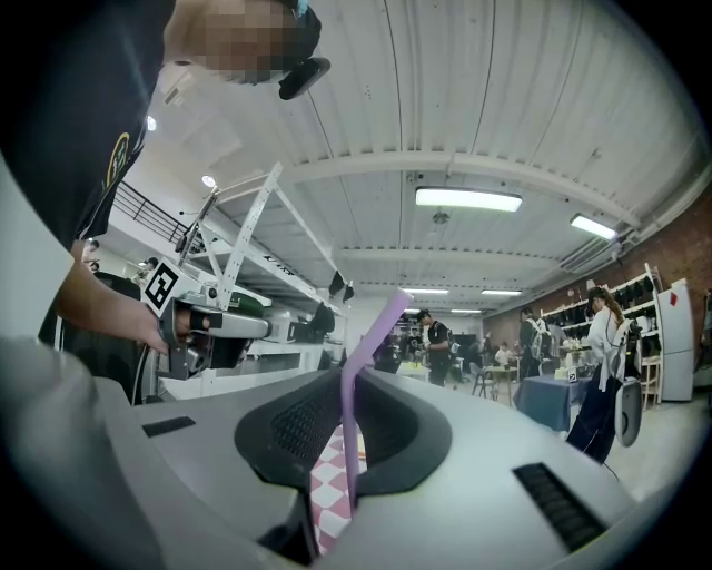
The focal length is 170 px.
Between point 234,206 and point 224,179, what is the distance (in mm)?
1711

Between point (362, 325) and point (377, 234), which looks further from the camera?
point (362, 325)

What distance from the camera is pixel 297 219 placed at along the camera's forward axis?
108.6 cm

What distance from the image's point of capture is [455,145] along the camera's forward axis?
4.020 feet

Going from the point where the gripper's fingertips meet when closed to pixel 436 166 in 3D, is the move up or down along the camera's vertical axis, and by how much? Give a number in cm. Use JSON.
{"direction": "up", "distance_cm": 118.6}

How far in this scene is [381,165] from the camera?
1.442 meters

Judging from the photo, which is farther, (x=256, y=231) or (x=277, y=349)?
(x=256, y=231)

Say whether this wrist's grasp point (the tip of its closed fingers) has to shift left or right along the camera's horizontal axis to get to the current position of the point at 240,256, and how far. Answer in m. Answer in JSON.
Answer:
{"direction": "left", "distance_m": 0.482}

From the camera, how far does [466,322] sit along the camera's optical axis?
5.614 metres

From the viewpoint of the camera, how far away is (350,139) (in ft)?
4.534

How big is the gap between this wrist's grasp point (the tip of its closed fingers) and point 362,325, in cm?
552.2

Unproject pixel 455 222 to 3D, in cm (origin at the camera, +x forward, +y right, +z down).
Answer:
(225.5, 152.2, -94.4)

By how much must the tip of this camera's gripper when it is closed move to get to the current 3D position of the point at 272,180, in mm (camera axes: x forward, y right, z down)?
(674, -446, -616)

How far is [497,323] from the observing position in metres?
4.843

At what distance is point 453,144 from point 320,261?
1796 millimetres

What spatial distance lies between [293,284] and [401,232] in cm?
223.5

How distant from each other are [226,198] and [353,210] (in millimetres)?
1799

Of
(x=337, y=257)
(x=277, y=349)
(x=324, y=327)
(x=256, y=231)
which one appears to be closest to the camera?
(x=277, y=349)

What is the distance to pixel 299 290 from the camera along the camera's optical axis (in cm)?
115.1

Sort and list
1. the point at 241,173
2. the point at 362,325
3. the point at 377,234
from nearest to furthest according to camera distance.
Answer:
the point at 241,173
the point at 377,234
the point at 362,325

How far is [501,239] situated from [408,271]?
214.8 centimetres

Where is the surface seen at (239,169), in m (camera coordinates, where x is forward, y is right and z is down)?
(1.719, -1.527, -1.517)

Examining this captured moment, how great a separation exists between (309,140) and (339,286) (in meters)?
1.601

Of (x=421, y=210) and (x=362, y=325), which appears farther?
(x=362, y=325)

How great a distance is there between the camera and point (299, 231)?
1215 millimetres

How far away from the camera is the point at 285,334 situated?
1.101 meters

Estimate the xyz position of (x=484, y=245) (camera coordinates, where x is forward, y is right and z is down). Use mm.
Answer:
(2622, 2379, -715)
